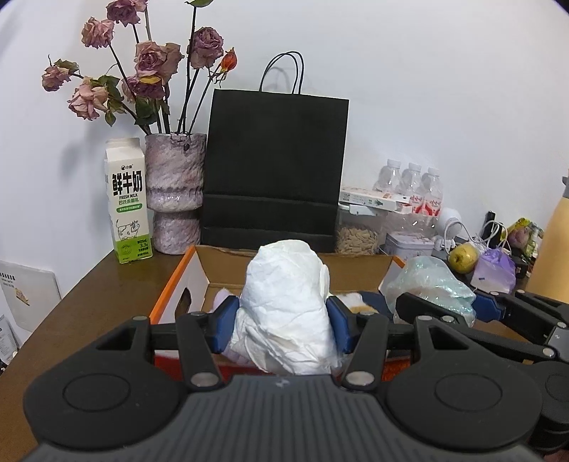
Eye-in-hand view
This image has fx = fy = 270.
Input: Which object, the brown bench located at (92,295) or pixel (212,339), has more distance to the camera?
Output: The brown bench located at (92,295).
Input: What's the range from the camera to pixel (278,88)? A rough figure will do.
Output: 512 millimetres.
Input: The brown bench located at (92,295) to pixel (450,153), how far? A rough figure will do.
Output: 850 millimetres.
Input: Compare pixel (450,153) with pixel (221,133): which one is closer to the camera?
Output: Pixel (221,133).
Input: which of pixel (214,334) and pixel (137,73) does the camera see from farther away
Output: Pixel (137,73).
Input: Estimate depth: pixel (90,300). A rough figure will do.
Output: 321 millimetres.
